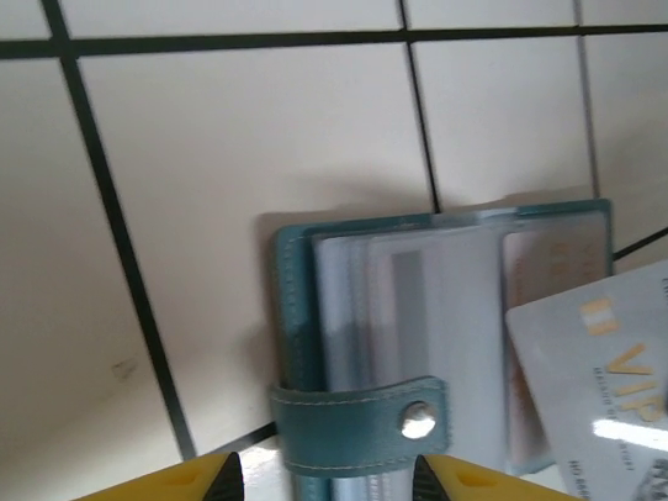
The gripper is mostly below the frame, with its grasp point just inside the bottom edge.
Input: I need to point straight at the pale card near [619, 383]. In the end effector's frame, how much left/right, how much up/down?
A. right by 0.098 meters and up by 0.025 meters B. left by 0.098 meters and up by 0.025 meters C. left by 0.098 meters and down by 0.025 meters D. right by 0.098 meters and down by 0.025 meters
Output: D. right by 0.098 meters and down by 0.025 meters
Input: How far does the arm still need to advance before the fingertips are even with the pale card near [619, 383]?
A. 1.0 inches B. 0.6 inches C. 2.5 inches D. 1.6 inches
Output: C. 2.5 inches
